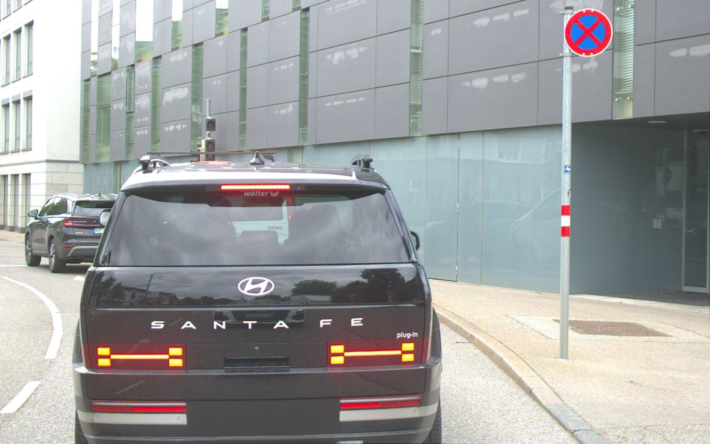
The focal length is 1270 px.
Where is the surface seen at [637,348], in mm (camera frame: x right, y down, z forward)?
(2790, 1276, 12404)

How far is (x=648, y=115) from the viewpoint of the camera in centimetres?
1870

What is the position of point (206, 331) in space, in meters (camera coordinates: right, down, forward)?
(-0.66, 0.51, 5.75)

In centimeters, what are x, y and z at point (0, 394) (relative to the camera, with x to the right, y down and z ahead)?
(-278, 139, 1001)

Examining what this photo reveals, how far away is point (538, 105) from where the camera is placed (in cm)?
2127

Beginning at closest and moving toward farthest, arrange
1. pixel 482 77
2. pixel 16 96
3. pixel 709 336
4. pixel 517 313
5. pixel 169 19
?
pixel 709 336
pixel 517 313
pixel 482 77
pixel 169 19
pixel 16 96

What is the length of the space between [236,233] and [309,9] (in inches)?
917

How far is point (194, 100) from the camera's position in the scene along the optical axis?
125 feet

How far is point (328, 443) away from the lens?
5.79m

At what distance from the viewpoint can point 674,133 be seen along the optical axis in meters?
21.4

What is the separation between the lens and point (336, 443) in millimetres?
5712

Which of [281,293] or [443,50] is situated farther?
[443,50]

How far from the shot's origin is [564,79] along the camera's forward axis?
20577 mm

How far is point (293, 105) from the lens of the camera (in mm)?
31170

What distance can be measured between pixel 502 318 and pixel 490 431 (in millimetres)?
6819

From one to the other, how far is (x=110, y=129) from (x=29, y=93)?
1567 cm

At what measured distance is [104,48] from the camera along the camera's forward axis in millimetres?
48074

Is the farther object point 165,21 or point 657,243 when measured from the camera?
point 165,21

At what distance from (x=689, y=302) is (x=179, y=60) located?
2314 cm

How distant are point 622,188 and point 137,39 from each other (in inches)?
1036

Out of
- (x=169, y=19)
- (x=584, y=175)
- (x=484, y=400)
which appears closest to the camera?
(x=484, y=400)

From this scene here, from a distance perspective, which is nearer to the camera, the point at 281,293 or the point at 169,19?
the point at 281,293

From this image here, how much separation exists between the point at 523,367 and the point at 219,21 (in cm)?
2701
